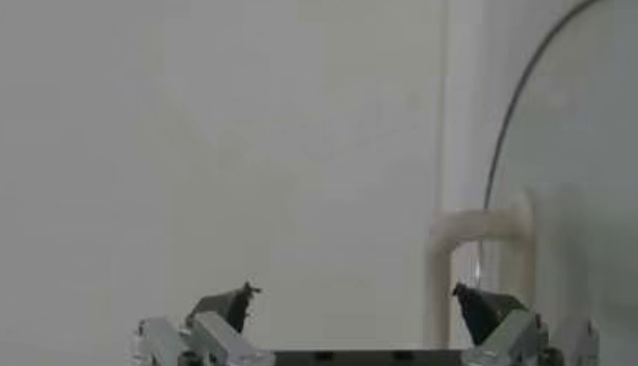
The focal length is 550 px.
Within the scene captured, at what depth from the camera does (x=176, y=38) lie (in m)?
0.57

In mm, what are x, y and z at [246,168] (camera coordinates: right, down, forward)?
(-77, -16, 577)

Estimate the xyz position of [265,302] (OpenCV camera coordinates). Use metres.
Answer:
(-0.056, 0.127, 0.585)

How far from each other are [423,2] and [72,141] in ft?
1.30

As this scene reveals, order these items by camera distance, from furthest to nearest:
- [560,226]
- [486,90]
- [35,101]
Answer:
1. [35,101]
2. [486,90]
3. [560,226]

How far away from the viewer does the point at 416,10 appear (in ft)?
1.87

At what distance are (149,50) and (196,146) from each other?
11.1 cm

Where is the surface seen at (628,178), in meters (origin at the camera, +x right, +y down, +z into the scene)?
(0.126, -0.002, 0.218)

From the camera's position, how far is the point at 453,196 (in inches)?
19.44

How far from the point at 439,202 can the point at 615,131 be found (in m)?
0.32

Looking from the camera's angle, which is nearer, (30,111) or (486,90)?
(486,90)

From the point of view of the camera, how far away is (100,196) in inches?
22.61

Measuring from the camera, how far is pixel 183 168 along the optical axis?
576 millimetres

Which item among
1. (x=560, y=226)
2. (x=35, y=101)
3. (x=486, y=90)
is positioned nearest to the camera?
(x=560, y=226)

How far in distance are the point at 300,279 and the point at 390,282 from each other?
0.10m

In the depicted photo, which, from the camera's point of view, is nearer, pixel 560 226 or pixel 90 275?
pixel 560 226

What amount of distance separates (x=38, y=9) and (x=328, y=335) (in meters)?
0.46

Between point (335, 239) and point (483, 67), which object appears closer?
point (483, 67)

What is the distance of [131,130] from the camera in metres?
0.57

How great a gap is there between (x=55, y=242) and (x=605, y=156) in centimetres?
53.1

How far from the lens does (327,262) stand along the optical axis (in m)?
0.58

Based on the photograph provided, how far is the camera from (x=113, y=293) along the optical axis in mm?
579

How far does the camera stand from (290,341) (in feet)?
1.93
